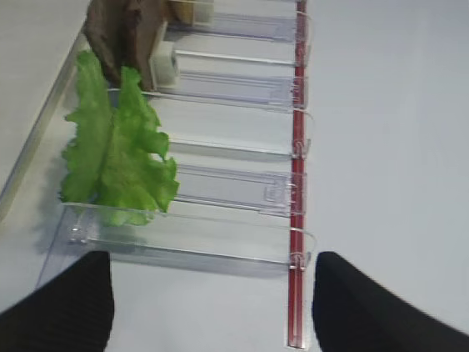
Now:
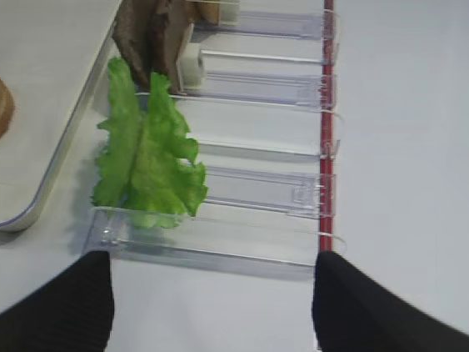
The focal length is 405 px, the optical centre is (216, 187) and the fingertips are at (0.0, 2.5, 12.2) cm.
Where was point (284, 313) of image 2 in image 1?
[257, 310]
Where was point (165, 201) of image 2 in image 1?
[136, 197]
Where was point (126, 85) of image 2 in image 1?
[96, 78]
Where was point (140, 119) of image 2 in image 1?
[111, 115]
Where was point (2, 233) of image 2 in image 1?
out of view
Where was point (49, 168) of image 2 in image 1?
[17, 165]
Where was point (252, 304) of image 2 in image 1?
[225, 302]
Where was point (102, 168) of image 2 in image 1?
[70, 161]
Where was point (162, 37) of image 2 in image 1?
[134, 33]
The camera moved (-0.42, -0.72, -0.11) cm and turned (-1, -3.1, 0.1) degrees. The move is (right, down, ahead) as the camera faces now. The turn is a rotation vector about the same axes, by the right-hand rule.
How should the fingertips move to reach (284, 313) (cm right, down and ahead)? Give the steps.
In image 1: (257, 310)
Lens distortion: small, but the point shifts too little to triangulate reliably
Depth by eye ≈ 28.6 cm
Right of the camera = (x - centre x) × depth / focal length = (284 - 216) × 28.6 / 405 = 4.8 cm
Down from the camera = (y - centre y) × depth / focal length = (313 - 187) × 28.6 / 405 = 8.9 cm
From the fingertips = (right, down, depth) - fingertips = (4.8, 8.9, 28.6) - (0.0, 2.5, 12.2) = (4.8, 6.4, 16.4) cm
Between the fingers? no
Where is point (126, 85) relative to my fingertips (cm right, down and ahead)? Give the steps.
In image 1: (96, 78)
Lens distortion: small, but the point shifts too little to triangulate reliably
Depth by eye ≈ 26.8 cm
Right of the camera = (x - centre x) × depth / focal length = (126 - 216) × 26.8 / 405 = -6.0 cm
Down from the camera = (y - centre y) × depth / focal length = (85 - 187) × 26.8 / 405 = -6.7 cm
From the fingertips = (right, down, depth) - fingertips = (-6.0, -6.7, 26.8) - (0.0, 2.5, 12.2) = (-6.0, -9.2, 14.6) cm
Between the fingers? no
